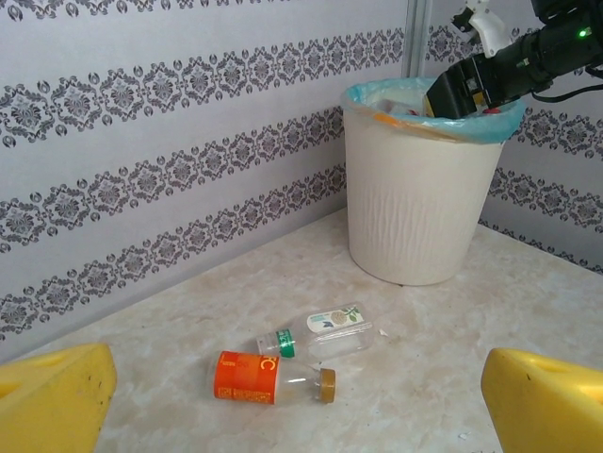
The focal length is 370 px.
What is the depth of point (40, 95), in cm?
46.3
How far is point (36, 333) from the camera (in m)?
0.572
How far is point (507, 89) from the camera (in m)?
0.433
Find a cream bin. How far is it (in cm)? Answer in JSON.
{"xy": [423, 189], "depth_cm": 53.3}
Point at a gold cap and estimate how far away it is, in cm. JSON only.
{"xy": [328, 385], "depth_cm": 45.5}
